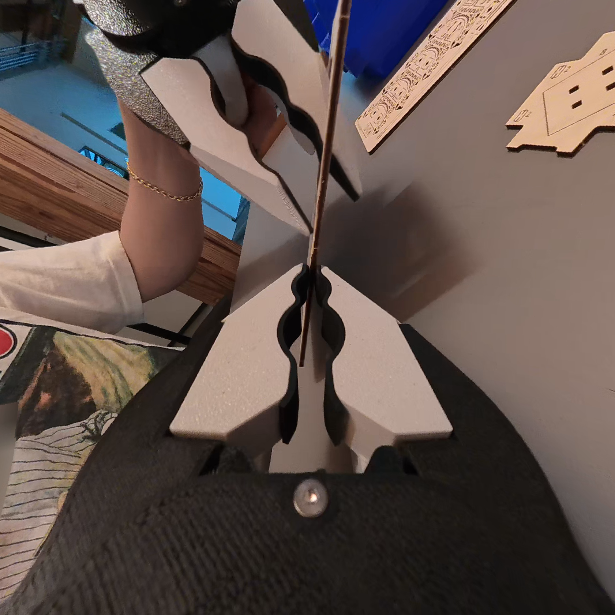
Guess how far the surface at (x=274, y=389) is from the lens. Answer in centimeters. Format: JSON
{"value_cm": 7.4}

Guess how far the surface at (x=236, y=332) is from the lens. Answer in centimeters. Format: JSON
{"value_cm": 9.1}

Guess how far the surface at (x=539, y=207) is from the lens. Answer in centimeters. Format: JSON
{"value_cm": 12.1}

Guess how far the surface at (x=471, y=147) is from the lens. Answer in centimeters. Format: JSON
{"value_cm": 16.6}

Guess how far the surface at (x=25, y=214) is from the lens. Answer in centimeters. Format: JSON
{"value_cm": 74.7}

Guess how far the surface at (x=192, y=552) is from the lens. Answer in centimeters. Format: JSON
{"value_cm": 4.6}

